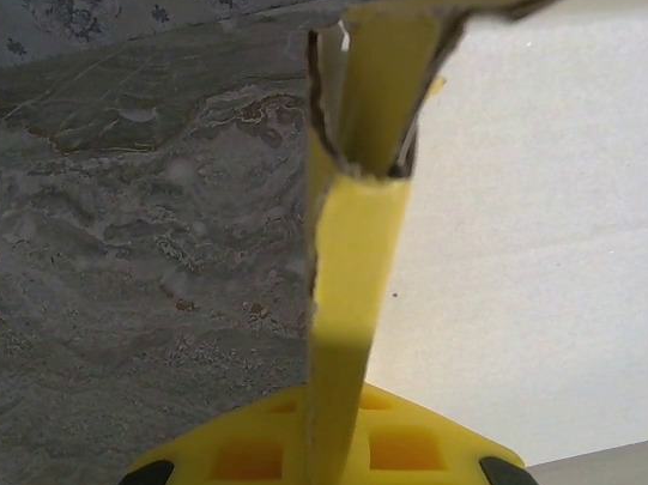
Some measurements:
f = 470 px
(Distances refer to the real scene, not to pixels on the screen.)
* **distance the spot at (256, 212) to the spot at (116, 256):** 7.5 cm
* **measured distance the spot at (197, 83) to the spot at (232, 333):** 19.5 cm
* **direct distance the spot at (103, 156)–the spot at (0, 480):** 18.2 cm
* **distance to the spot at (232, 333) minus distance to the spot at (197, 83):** -11.5 cm
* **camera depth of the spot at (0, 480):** 18.0 cm
